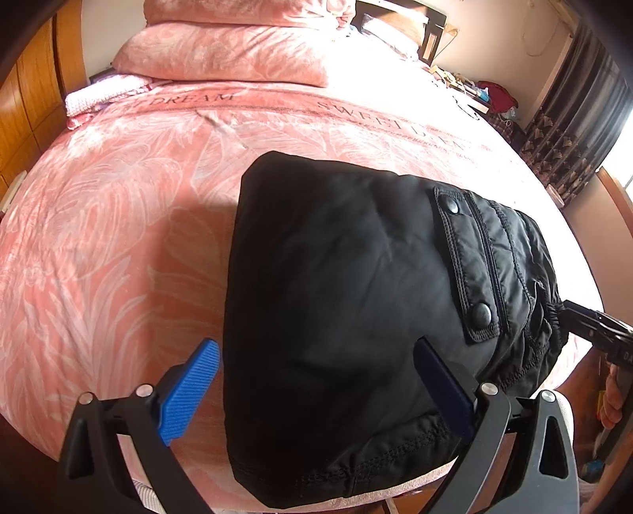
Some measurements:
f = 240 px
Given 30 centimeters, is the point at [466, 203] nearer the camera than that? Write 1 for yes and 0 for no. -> 1
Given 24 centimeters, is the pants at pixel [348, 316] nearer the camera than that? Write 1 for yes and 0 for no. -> 1
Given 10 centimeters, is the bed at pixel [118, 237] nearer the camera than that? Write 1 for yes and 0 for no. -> 0
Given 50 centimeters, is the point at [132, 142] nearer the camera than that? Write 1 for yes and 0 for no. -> 1
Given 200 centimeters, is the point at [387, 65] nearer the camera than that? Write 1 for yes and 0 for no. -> 1
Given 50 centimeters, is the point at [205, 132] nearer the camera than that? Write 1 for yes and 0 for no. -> 1
